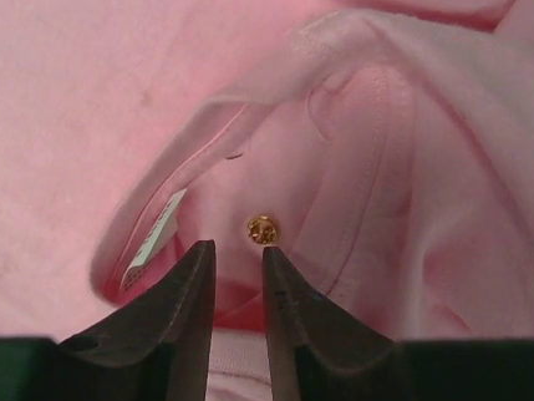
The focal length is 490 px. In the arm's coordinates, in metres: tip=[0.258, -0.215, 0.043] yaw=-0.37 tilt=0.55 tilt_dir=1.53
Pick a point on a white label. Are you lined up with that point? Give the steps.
White label: pixel (166, 227)
Going straight down, the gripper lands at: (252, 222)
Error right in the picture ≈ -0.026 m
Error up in the picture ≈ 0.002 m
Picture right, in the arm's axes = (cos(yaw), sin(yaw)) = (cos(-0.37), sin(-0.37)) = (0.932, -0.362)
Picture up, in the arm's axes = (-sin(yaw), cos(yaw)) = (0.362, 0.932)
Move = error right × picture right + error up × picture up = -0.026 × (0.932, -0.362) + 0.002 × (0.362, 0.932) = (-0.024, 0.011) m
Goal = tip + move = (0.258, -0.215) + (-0.024, 0.011) = (0.234, -0.204) m
Length of the move = √((-0.024)² + 0.011²) = 0.026 m
Lined up (within 0.02 m)? 0.026 ≥ 0.02, so no
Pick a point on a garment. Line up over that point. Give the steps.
Garment: pixel (428, 99)
Going straight down, the gripper lands at: (252, 222)
Error right in the picture ≈ 0.049 m
Error up in the picture ≈ 0.049 m
Picture right, in the arm's axes = (cos(yaw), sin(yaw)) = (cos(-0.37), sin(-0.37)) = (0.932, -0.362)
Picture up, in the arm's axes = (-sin(yaw), cos(yaw)) = (0.362, 0.932)
Move = error right × picture right + error up × picture up = 0.049 × (0.932, -0.362) + 0.049 × (0.362, 0.932) = (0.063, 0.028) m
Goal = tip + move = (0.258, -0.215) + (0.063, 0.028) = (0.321, -0.187) m
Length of the move = √(0.063² + 0.028²) = 0.069 m
Lined up before the move (within 0.02 m)? 0.069 ≥ 0.02, so no
